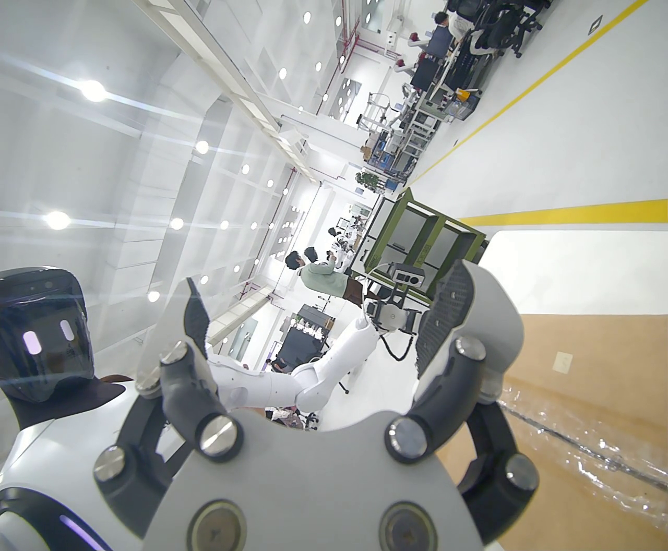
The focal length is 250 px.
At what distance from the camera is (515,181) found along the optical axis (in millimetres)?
1764

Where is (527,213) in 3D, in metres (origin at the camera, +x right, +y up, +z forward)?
(1.280, 0.322, 1.487)

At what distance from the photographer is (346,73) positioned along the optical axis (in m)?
6.17

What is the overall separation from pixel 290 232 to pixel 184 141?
139.07 inches

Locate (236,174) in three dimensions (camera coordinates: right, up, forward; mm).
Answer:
(-1717, 1760, 4783)

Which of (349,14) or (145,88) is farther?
(349,14)

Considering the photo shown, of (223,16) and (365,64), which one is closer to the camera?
(223,16)

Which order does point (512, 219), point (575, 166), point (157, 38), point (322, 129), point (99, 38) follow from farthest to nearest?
point (322, 129), point (157, 38), point (99, 38), point (512, 219), point (575, 166)

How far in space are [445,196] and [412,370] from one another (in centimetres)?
220.2

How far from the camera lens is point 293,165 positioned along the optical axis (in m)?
6.50

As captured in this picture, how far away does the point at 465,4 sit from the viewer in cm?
302.5

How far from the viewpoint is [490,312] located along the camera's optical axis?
0.08 metres

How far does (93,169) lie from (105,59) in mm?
1082

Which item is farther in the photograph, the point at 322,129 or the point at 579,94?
the point at 322,129

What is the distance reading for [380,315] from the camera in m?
0.50

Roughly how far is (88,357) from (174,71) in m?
3.69

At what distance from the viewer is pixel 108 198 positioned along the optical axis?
9.221 ft

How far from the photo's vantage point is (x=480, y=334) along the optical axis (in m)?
0.08

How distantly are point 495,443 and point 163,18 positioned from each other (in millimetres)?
3582

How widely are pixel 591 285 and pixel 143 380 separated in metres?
0.59

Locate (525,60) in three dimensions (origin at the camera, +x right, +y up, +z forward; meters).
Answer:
(2.172, 2.199, 2.404)

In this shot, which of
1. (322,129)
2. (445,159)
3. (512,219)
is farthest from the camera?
(322,129)

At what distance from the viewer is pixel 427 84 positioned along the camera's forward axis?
3.92 metres
